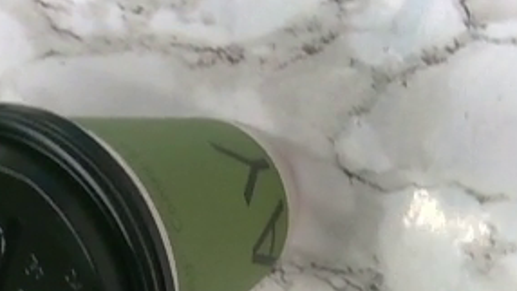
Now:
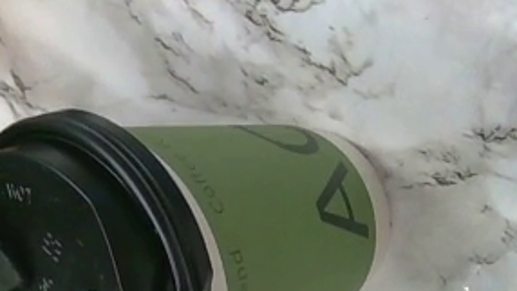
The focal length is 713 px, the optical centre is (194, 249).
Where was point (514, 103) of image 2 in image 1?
out of view
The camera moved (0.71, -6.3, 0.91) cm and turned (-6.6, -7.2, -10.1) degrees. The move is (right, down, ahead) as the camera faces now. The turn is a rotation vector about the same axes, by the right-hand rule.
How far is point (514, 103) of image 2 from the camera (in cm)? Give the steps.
Match in image 1: out of view, so can't triangulate
Depth ≈ 19.6 cm
